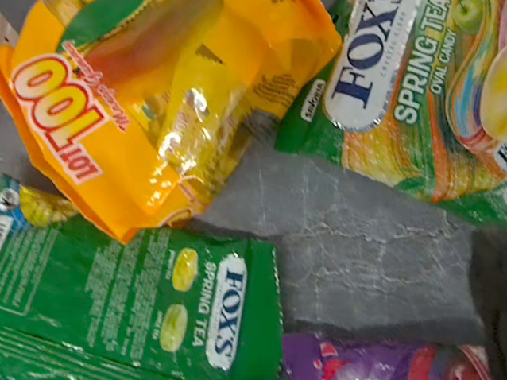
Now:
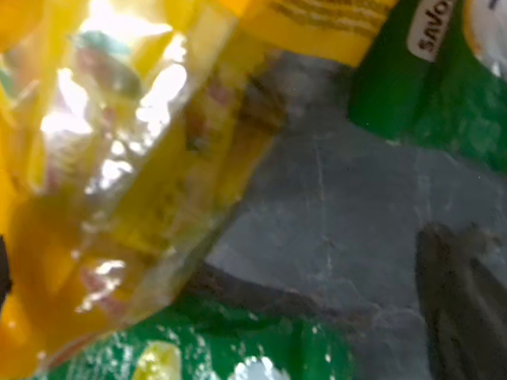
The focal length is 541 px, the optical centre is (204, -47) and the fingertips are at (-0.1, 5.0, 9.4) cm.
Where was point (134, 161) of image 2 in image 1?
[202, 148]
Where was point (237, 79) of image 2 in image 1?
[238, 117]
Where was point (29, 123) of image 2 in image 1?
[158, 131]
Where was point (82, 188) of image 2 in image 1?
[181, 159]
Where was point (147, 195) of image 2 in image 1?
[205, 163]
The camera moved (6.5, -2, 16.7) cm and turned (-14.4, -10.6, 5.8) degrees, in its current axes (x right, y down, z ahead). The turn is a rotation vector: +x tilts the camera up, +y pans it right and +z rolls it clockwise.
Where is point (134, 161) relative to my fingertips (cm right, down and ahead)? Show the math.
Same point in image 1: (202, 148)
Lens distortion: small
With the camera's turn undone = (202, 148) rotated by (14.4, 10.6, -5.8) degrees = (313, 1)
Shift in x = 313 - 134 = 179 px
Pixels from centre = 313 - 204 = 109 px
Depth = (focal length * move right - pixels from centre * move ahead) / shift = (541 * 6.5 - 109 * 16.7) / 179 = (3516.5 - 1820.3) / 179 = 1696.2 / 179 = 9.5 cm
Right of the camera ~ -1.2 cm
Down from the camera ~ 3.4 cm
Offset = (right, down, depth) - fingertips = (-1.2, 3.4, 9.5) - (-0.1, 5.0, 9.4) = (-1.1, -1.6, 0.1) cm
Between the fingers? maybe
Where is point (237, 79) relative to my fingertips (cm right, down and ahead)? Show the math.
Same point in image 1: (238, 117)
Lens distortion: small, but non-square pixels can throw off triangulation
Estimated depth ~ 9.5 cm
Right of the camera = (x - centre x) * depth / focal length = (237 - 204) * 9.5 / 541 = 0.6 cm
Down from the camera = (y - centre y) * depth / focal length = (79 - (-47)) * 9.5 / 541 = 2.2 cm
Offset = (right, down, depth) - fingertips = (0.6, 2.2, 9.5) - (-0.1, 5.0, 9.4) = (0.7, -2.8, 0.1) cm
Between the fingers? no
